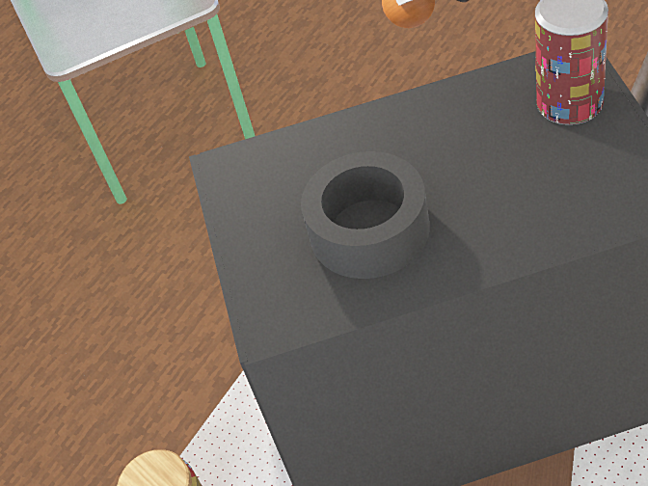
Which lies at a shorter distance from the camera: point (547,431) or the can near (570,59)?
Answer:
The can near (570,59).
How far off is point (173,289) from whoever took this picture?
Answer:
About 255.6 cm.
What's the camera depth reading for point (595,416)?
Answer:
About 114.8 cm.
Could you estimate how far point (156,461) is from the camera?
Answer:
About 112.4 cm.
